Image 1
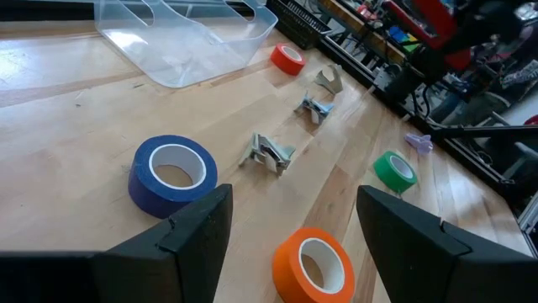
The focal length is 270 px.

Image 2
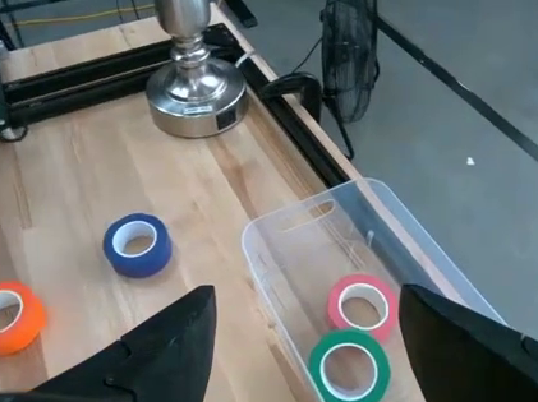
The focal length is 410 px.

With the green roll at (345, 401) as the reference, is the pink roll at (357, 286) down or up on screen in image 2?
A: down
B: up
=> B: up
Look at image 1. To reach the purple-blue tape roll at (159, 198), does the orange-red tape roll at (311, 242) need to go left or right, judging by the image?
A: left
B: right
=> A: left
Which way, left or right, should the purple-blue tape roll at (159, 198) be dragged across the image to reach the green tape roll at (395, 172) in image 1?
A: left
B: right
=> B: right
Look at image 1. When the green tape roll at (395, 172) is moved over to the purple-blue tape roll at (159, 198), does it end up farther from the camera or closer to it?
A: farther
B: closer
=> B: closer
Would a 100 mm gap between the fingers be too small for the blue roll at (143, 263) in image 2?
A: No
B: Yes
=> A: No
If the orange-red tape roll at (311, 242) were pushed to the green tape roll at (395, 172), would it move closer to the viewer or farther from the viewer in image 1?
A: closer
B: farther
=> B: farther
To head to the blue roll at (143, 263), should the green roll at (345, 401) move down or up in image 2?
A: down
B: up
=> B: up
